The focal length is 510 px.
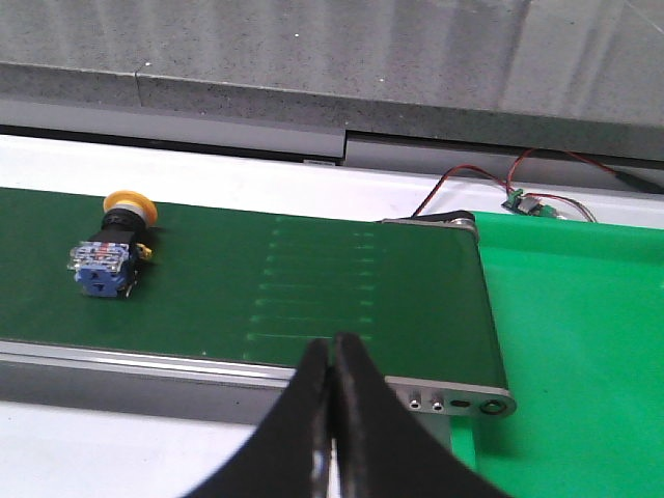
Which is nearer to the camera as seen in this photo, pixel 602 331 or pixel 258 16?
pixel 602 331

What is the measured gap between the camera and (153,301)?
0.337m

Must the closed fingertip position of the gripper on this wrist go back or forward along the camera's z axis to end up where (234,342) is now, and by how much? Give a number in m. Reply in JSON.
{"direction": "forward", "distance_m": 0.201}

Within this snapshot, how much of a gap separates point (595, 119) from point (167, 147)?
1.495 ft

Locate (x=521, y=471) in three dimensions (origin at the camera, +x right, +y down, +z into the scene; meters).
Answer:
(0.118, 0.149, 0.327)

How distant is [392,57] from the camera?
1.953 feet

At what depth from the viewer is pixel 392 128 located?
0.530 m

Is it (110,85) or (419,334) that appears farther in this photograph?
(110,85)

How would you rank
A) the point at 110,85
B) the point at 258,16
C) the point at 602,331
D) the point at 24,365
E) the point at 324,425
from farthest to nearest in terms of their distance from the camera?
the point at 258,16 → the point at 110,85 → the point at 602,331 → the point at 24,365 → the point at 324,425

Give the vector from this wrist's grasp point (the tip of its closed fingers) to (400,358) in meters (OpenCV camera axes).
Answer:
(0.040, 0.043, 0.198)

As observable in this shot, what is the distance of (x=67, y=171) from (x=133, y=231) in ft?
0.772

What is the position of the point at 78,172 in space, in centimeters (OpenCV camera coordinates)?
(-27.0, -6.8, 53.6)

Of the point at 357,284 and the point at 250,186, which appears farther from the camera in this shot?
the point at 250,186

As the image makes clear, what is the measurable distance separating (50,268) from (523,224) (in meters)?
0.389

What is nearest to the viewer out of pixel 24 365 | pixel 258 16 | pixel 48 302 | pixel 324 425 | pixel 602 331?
pixel 324 425

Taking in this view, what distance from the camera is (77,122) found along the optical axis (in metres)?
0.571

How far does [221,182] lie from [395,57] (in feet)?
0.822

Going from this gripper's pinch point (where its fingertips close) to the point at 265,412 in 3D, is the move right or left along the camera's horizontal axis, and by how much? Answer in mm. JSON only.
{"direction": "left", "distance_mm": 47}

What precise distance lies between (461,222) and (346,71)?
243 millimetres

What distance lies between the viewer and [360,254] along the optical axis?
0.382m

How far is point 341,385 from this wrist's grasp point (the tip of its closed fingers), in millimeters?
28

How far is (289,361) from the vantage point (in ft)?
1.021

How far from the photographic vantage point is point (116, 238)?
1.116ft

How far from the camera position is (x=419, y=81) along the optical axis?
55.0cm

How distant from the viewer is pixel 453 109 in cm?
51.0

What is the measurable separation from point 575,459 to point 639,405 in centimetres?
7.2

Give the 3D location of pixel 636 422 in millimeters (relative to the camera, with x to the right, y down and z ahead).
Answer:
(208, 128, 354)
